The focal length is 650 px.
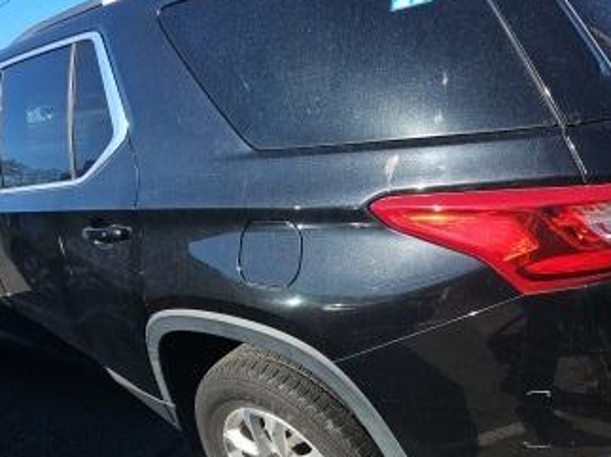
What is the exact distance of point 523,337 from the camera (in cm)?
136

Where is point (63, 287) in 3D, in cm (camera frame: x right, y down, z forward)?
(-93, 24, 260)

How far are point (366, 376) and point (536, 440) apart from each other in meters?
0.42

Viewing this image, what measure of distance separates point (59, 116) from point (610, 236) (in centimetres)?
206

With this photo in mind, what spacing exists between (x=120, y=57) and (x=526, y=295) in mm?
1546

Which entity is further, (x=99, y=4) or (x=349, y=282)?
(x=99, y=4)

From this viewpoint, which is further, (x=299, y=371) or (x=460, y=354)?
(x=299, y=371)

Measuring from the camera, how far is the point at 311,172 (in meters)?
1.60

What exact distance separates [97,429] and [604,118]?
9.49 ft

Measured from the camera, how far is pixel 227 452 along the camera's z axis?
2.26 m

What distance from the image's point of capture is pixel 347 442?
1.73 metres

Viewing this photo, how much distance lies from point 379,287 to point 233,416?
899mm

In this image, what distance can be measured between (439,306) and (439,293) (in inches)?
1.2

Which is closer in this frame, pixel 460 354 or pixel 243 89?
pixel 460 354

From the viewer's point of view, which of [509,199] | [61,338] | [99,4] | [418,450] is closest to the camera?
[509,199]

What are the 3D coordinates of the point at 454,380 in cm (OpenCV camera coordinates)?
(34, 35, 145)

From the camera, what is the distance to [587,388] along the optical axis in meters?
1.36

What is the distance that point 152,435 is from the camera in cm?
316

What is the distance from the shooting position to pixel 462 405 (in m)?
1.47

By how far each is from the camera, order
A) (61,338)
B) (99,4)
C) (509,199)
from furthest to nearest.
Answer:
(61,338) > (99,4) > (509,199)

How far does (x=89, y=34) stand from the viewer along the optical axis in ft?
7.76

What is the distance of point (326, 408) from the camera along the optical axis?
1.75 meters

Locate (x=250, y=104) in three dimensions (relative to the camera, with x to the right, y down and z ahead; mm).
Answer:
(-144, -335, 1808)
